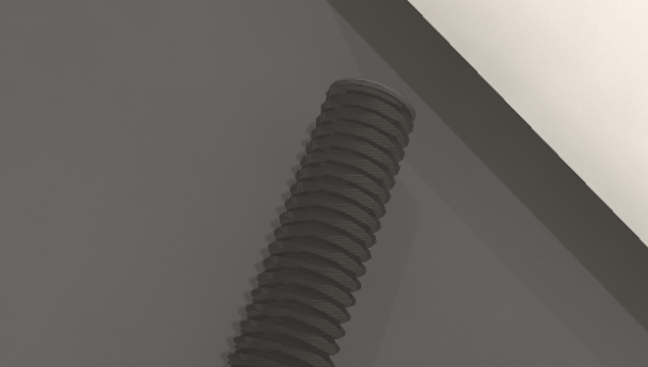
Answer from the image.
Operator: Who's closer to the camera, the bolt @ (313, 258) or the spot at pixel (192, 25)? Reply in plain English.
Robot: That's the bolt @ (313, 258).
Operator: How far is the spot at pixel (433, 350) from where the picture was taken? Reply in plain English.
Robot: Approximately 23.0 centimetres.
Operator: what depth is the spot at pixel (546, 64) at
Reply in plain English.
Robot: Looks like 23.2 centimetres.
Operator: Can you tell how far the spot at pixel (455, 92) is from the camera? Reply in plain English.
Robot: The depth is 25.0 centimetres.
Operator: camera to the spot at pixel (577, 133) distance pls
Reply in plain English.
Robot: 24.1 centimetres.
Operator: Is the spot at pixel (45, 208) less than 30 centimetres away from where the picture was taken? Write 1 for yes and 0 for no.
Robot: 1
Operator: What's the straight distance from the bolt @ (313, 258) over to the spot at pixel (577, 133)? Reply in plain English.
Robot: Estimated: 7.4 centimetres.
